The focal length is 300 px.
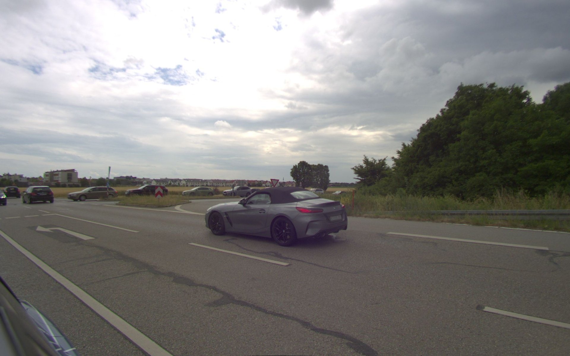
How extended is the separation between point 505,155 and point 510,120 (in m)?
2.92

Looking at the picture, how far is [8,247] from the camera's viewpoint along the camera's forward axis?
295 inches

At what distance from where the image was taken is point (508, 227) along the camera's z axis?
29.5 ft

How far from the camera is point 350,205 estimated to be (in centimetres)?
577

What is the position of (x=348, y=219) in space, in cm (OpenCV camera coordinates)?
(131, 80, 573)

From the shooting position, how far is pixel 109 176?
97.4ft

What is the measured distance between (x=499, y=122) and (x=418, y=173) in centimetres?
719

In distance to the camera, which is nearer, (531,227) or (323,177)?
(531,227)

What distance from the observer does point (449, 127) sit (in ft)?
74.7

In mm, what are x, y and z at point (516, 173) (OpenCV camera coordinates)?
(13998, -223, 17610)

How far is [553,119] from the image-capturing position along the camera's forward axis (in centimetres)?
1658

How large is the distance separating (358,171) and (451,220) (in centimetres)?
3391

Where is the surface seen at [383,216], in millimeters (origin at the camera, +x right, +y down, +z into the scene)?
(2138, 791, 6150)

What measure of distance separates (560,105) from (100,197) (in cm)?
4046

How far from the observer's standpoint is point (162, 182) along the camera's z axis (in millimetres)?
19934

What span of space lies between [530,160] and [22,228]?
25.1 m

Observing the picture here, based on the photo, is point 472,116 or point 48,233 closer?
point 48,233

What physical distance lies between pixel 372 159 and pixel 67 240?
40.6 metres

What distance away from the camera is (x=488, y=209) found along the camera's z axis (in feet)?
38.1

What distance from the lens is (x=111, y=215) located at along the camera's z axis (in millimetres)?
15385

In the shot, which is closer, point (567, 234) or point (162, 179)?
point (567, 234)

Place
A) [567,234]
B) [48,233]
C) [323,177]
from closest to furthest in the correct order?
[567,234]
[48,233]
[323,177]

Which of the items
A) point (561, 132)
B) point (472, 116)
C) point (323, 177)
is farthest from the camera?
point (323, 177)
